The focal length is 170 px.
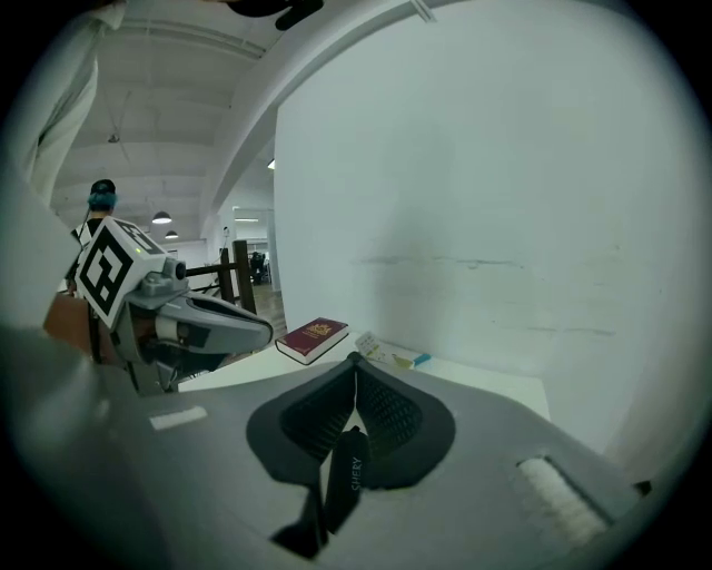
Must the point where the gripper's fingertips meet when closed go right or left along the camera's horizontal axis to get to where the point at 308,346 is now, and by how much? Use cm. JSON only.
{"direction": "left", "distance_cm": 13.5}

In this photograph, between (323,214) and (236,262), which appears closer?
(323,214)

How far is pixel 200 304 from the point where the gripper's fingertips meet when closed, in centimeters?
16.3

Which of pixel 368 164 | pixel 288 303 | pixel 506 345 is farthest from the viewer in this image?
pixel 288 303

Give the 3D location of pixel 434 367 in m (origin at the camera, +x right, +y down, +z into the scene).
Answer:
(0.207, 0.230, 0.398)

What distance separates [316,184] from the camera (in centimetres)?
61.8

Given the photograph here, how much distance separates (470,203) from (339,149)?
1.563 feet

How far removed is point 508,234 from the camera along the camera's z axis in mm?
286

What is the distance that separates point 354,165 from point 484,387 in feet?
2.390

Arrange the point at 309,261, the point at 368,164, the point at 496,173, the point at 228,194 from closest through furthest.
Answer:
the point at 496,173, the point at 368,164, the point at 309,261, the point at 228,194

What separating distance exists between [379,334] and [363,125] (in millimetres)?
712

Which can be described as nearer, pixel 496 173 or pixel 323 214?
pixel 496 173

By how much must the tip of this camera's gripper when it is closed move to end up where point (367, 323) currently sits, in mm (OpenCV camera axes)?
(45, 93, 477)

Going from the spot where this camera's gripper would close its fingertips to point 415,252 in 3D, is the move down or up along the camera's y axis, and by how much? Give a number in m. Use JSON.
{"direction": "up", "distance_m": 0.134}

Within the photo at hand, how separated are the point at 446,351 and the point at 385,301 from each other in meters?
0.233

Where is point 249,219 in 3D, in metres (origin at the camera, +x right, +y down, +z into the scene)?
(-2.764, -1.606, 3.778)

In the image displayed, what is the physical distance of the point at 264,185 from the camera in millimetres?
3483

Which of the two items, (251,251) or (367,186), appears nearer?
(367,186)

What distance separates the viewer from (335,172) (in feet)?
1.796

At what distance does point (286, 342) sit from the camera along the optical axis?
19.32 inches

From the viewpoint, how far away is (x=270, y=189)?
3626 millimetres

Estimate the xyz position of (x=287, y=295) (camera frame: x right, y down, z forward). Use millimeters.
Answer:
(-391, 77, 908)

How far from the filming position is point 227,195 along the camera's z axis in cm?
204.5

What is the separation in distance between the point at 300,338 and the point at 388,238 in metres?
0.413

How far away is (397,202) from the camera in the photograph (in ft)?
1.433

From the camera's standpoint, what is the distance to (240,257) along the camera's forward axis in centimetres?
164.7

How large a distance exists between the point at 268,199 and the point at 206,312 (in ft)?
15.208
